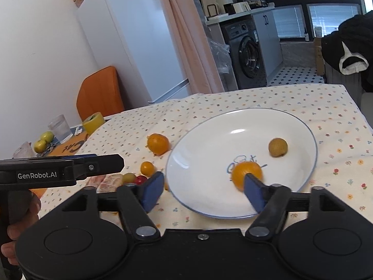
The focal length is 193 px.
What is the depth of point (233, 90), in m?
1.737
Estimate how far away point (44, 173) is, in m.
0.109
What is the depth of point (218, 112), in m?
0.442
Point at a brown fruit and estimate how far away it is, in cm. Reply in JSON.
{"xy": [278, 147], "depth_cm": 25.3}
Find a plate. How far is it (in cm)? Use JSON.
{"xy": [198, 145], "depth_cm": 31.5}
